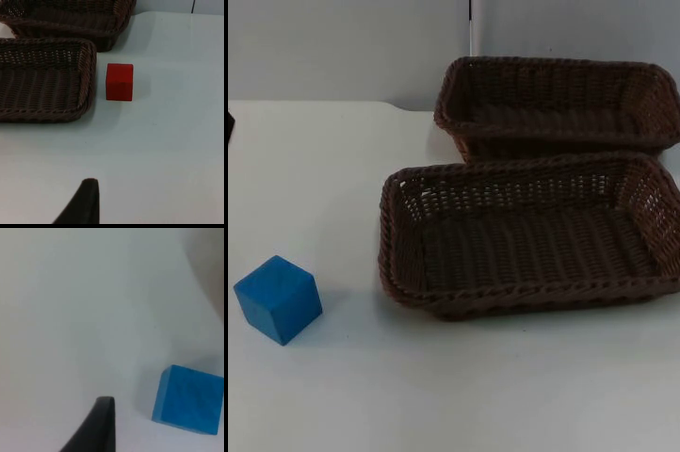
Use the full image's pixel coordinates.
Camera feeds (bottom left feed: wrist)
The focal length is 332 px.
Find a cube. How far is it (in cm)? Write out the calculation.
Pixel: (188, 399)
Edges: (182, 428), (197, 371)
Apparent size = sqrt((197 - 182)**2 + (428 - 371)**2) = 59 px
Real size ~ 5.0 cm
Depth = focal length * real size / apparent size = 332 * 5.0 / 59 = 28.1 cm
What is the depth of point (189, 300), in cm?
35.7
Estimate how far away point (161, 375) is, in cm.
33.2
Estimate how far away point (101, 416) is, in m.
0.10
